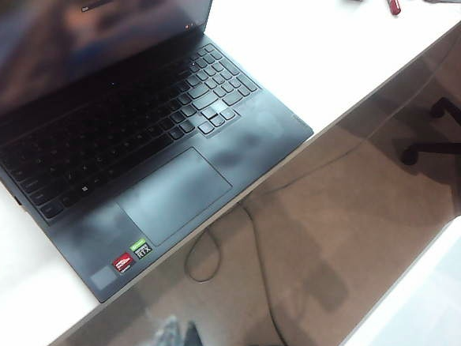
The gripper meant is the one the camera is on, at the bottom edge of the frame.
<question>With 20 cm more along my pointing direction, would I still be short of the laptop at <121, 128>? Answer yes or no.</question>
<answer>Yes.</answer>
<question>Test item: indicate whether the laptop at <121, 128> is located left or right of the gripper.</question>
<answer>left</answer>
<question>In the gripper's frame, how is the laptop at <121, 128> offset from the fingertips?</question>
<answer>11.0 cm left; 6.9 cm down; 36.2 cm forward.</answer>
